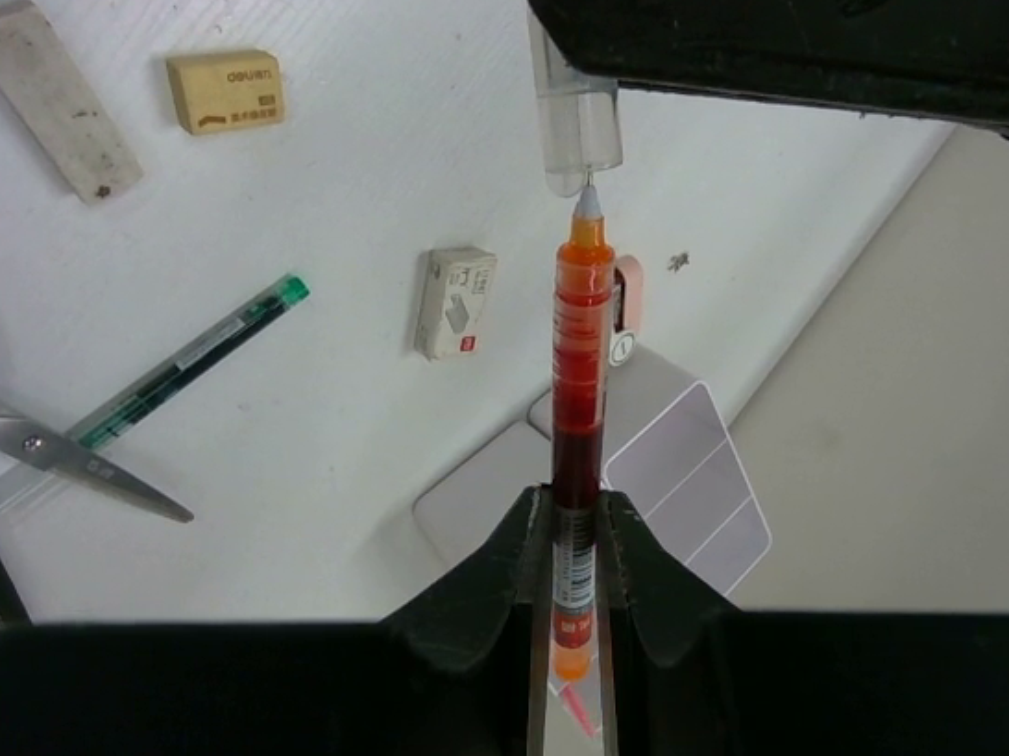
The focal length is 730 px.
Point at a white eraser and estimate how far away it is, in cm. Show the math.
Pixel: (30, 63)
Edge pixels: (25, 121), (86, 82)
Size in pixels = √((86 − 25)² + (121 − 82)²) = 72 px
Physical size ≈ 2.0 cm
Distance = focal length × physical size ÷ size in pixels = 730 × 2.0 ÷ 72 = 20.3 cm
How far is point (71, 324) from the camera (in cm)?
24.9
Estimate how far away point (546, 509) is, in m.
0.133
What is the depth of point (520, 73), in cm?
32.7
